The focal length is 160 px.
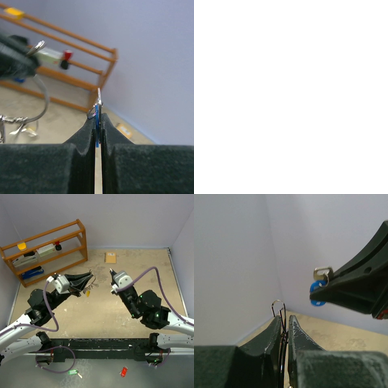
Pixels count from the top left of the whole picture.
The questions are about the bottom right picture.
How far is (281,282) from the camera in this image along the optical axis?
102.3cm

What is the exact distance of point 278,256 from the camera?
3.138ft

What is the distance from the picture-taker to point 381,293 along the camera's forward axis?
0.167m

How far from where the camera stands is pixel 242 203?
2.455 ft

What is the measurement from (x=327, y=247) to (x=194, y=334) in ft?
2.293

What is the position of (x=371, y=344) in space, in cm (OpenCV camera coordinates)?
(34.5, 23.0, 66.2)

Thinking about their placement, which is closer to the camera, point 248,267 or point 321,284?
point 321,284

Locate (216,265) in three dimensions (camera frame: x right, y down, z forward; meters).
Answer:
(-0.325, -0.110, 0.687)

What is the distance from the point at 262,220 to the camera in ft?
2.796

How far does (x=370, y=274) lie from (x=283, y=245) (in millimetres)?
793

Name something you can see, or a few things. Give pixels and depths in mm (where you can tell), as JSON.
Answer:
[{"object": "keyring", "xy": [279, 306]}, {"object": "blue-tagged key", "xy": [318, 303], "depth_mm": 213}]

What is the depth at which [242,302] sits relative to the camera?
0.819m

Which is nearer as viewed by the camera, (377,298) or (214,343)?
(377,298)

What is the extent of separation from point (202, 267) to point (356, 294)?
643 mm

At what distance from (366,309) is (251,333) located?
75.8 centimetres

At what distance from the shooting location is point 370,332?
0.732m

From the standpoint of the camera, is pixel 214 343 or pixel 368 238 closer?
pixel 368 238

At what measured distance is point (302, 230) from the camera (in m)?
0.798
